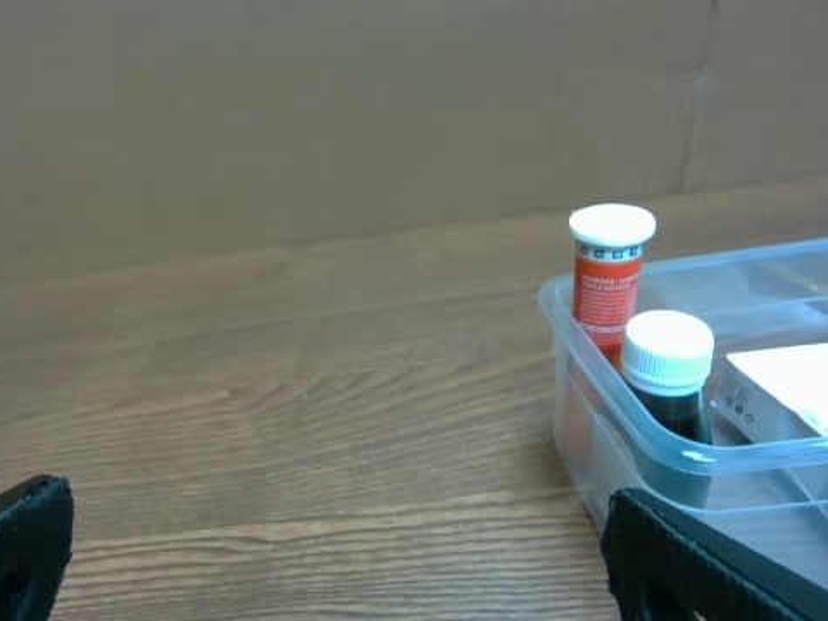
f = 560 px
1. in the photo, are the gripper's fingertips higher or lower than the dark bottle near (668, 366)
lower
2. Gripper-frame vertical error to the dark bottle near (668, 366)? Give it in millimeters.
down 34 mm
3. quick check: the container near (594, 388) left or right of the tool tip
right
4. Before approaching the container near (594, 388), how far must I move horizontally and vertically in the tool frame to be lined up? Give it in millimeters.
right 106 mm, down 57 mm
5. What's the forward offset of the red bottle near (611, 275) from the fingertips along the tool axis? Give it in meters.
around 0.152 m
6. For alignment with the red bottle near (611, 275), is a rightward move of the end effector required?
yes
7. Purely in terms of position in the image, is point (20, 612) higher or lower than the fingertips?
lower
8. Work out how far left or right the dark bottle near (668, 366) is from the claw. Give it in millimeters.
right 121 mm
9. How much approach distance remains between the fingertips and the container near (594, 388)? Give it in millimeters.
around 122 mm
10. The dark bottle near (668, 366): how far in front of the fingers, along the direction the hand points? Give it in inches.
around 4.0 in
